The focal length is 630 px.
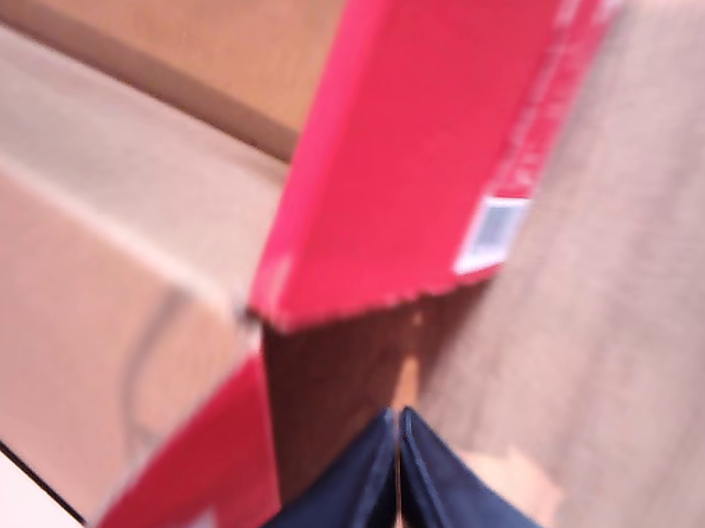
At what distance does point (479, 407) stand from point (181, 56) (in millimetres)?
179

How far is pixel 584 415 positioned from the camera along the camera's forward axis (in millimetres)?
184

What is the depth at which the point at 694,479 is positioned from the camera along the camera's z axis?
0.169 metres

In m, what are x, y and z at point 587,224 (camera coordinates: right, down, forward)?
(0.069, -0.011, 0.183)

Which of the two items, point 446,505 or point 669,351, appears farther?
point 669,351

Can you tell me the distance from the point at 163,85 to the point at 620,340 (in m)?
0.201

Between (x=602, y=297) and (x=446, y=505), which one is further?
(x=602, y=297)

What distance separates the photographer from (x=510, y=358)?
195 millimetres

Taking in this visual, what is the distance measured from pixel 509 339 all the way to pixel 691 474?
6.2 cm

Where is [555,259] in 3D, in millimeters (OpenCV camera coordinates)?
(61, -1, 188)

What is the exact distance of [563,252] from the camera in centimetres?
18.6

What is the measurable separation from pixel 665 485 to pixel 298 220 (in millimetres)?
137

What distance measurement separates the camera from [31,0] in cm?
30.7

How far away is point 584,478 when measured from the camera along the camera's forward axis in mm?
185

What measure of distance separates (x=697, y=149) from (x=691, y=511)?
0.100m

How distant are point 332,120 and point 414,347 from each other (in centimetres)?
12.0

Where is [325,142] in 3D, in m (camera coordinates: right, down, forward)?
(-0.004, -0.020, 0.106)

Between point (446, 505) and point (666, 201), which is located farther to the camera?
point (666, 201)

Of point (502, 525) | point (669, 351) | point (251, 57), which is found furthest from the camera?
point (251, 57)

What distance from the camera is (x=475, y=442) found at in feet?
0.661

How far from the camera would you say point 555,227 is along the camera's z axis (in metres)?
0.188

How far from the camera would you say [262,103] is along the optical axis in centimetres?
24.2

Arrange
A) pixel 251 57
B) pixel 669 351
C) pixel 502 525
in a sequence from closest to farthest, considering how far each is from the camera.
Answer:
1. pixel 502 525
2. pixel 669 351
3. pixel 251 57
